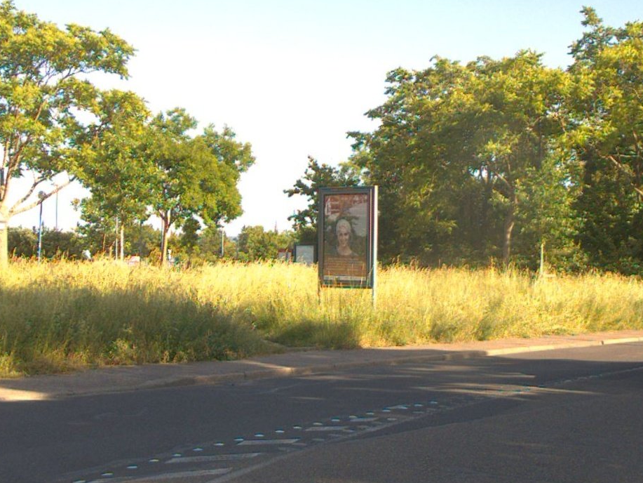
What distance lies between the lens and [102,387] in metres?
14.5

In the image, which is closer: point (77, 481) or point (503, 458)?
point (77, 481)

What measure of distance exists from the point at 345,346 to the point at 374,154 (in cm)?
4709

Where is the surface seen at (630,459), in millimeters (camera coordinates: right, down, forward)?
(2583, 1738, 9469)

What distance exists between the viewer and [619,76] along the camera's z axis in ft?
155

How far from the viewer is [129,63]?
4651 cm

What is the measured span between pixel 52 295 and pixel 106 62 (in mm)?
31391

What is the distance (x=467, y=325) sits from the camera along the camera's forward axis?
23174mm

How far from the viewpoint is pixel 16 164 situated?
1848 inches

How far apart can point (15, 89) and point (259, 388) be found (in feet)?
100.0

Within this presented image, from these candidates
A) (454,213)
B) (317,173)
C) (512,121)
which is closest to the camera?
(512,121)

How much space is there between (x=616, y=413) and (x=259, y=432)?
14.0ft

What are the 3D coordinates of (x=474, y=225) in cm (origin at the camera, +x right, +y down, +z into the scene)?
(799, -82, 5924)

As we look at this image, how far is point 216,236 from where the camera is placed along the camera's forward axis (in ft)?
179

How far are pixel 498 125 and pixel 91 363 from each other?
31791 millimetres

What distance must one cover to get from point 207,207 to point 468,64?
52.4 feet

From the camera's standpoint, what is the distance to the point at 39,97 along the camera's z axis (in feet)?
143

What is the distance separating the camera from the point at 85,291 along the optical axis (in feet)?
57.4

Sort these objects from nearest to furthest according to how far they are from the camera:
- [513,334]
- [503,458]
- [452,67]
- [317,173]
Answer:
[503,458] → [513,334] → [452,67] → [317,173]

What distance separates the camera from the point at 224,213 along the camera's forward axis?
54634 millimetres

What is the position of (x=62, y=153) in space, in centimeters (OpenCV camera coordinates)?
(-1078, -348, 4698)

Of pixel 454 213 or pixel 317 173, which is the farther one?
pixel 317 173

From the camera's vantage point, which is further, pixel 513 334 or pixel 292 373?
pixel 513 334
